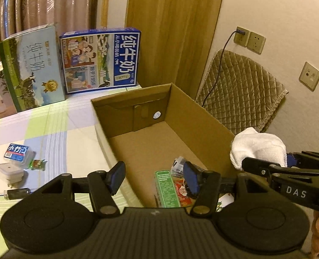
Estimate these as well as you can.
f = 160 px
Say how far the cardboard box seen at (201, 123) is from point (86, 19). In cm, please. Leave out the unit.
128
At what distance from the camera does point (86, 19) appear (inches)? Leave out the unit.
38
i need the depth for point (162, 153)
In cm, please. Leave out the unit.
39
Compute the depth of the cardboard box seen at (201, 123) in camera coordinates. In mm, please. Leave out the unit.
351
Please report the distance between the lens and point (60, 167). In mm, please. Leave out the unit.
313
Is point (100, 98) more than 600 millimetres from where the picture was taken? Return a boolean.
False
